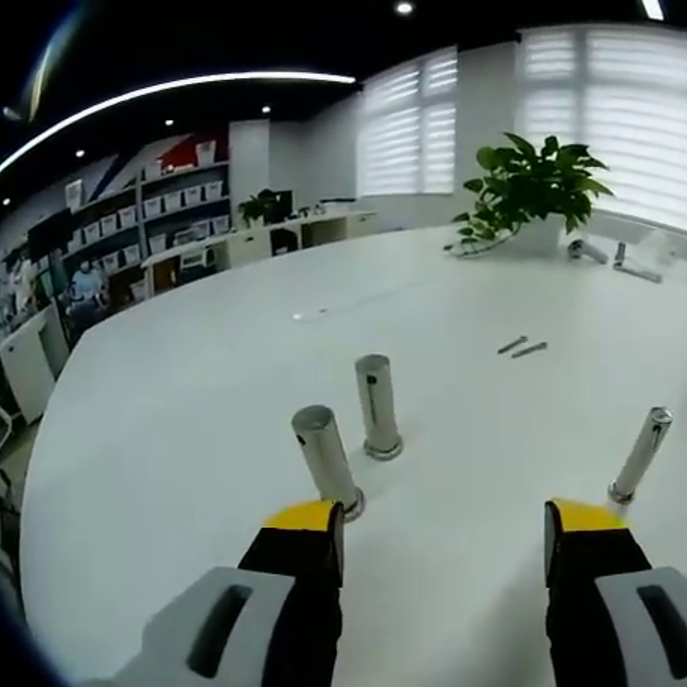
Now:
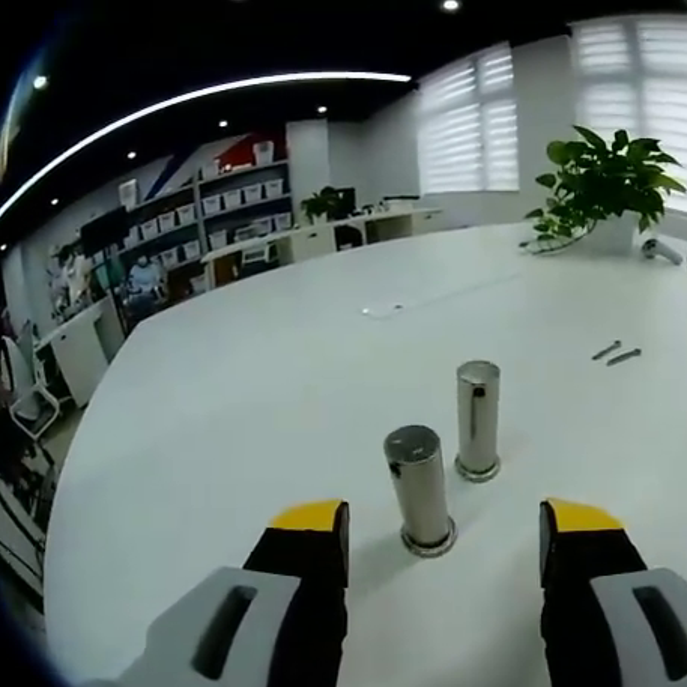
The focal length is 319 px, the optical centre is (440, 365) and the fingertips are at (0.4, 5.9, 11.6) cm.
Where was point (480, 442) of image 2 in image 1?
[381, 425]
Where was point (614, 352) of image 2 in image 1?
[519, 346]
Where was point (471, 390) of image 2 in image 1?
[365, 378]
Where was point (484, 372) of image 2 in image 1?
[376, 362]
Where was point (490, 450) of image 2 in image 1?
[391, 432]
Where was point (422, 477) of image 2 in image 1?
[319, 446]
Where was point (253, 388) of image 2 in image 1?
[194, 390]
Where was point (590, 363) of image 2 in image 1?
[497, 356]
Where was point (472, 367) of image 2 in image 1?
[367, 359]
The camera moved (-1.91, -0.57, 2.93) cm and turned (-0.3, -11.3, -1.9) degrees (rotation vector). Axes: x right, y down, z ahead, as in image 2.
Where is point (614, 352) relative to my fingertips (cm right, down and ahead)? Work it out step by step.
In image 1: (519, 346)
Lens distortion: too large to triangulate
Depth by eye ≈ 28.0 cm
Right of the camera ≈ 17.0 cm
Down from the camera ≈ -1.3 cm
Offset = (right, down, depth) - fingertips = (17.0, -1.3, 28.0) - (0.4, 5.9, 11.6) = (16.6, -7.2, 16.4) cm
Would the fingertips close on that exact spot? no
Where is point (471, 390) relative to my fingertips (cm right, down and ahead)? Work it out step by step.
In image 1: (365, 378)
Lens distortion: small
With the camera's turn undone = (365, 378) rotated by (0.3, 11.3, 1.9) degrees = (429, 375)
Parallax in x = 429 - 471 = -42 px
Pixels from centre = 429 - 440 = -11 px
Depth = (focal length * move right - pixels from centre * move ahead) / parallax = (319 * (-1.91) - (-11) * 2.93) / (-42) = (-609.29 - (-32.23)) / (-42) = -577.06 / (-42) = 13.7 cm
Right of the camera = (x - centre x) * depth / focal length = (471 - 440) * 13.7 / 319 = 1.3 cm
Down from the camera = (y - centre y) * depth / focal length = (390 - 365) * 13.7 / 319 = 1.1 cm
Offset = (right, down, depth) - fingertips = (1.3, 1.1, 13.7) - (0.4, 5.9, 11.6) = (0.9, -4.8, 2.1) cm
Would the fingertips close on that exact spot? no
